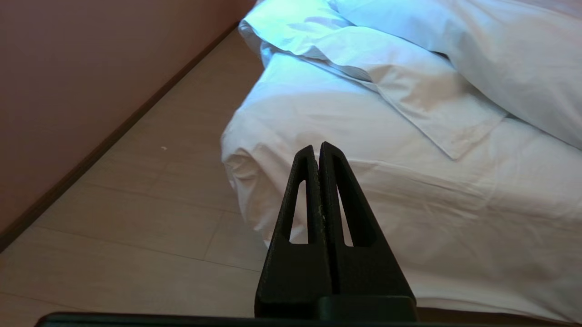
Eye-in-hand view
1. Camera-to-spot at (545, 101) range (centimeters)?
44.9 cm.
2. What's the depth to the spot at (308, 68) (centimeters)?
59.7 cm.
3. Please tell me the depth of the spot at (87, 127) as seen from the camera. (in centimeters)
109.7 cm.
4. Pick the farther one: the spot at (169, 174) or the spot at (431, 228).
The spot at (169, 174).
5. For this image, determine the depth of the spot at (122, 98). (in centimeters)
126.1 cm.
